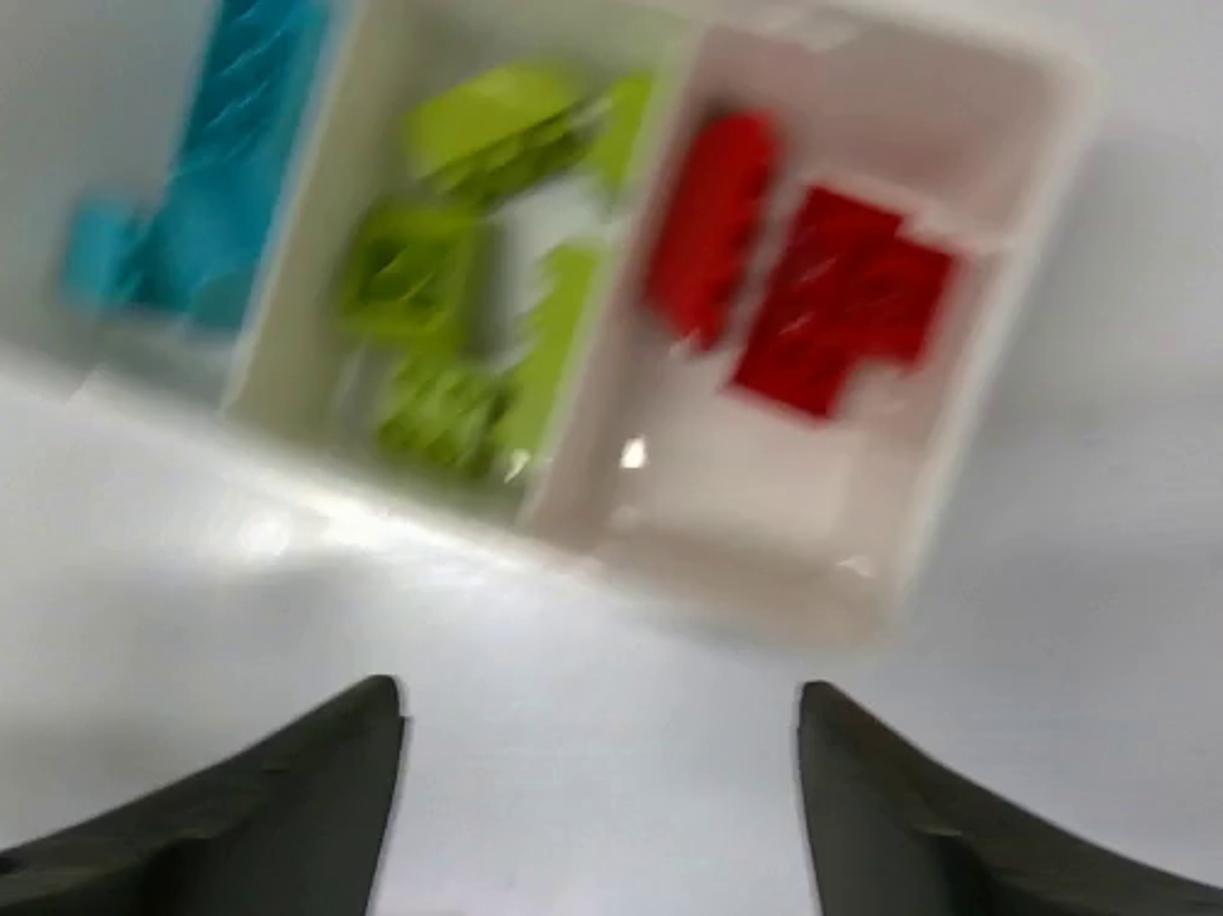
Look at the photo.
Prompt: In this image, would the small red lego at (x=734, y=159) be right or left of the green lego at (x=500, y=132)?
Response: Right.

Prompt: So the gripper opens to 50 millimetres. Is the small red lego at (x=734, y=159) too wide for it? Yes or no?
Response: No.

